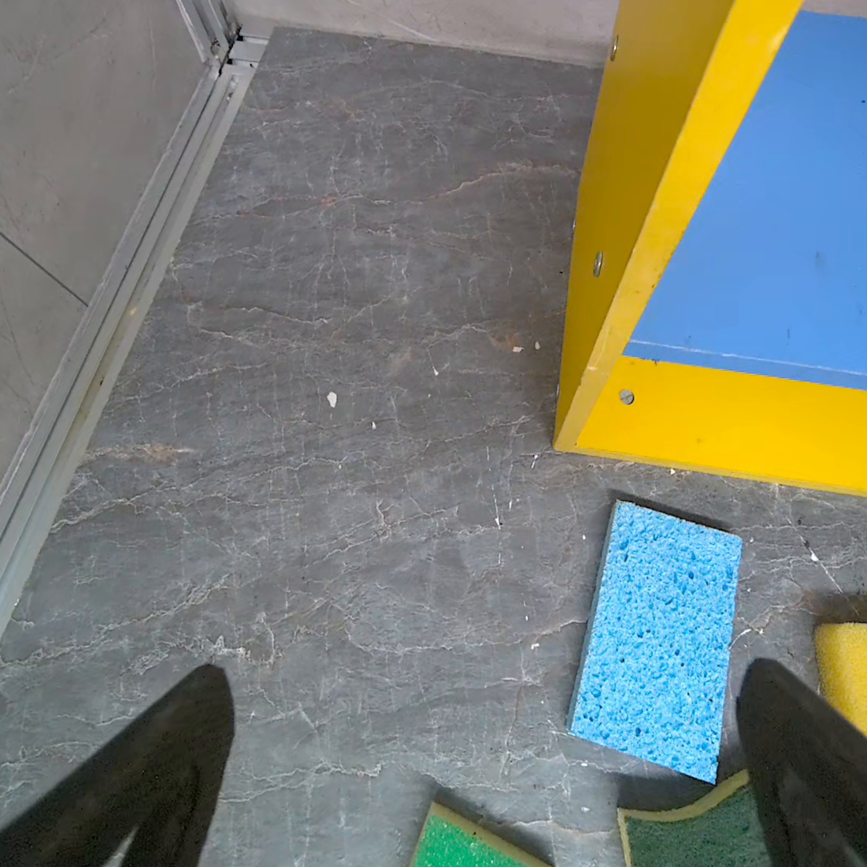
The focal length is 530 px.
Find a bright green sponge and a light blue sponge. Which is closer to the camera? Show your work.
Bright green sponge: at (464, 859), depth: about 25.3 cm
Light blue sponge: at (653, 679), depth: about 28.7 cm
Depths: 25.3 < 28.7
Closer: bright green sponge
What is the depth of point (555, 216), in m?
0.412
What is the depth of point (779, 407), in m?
0.344
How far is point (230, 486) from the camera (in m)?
0.336
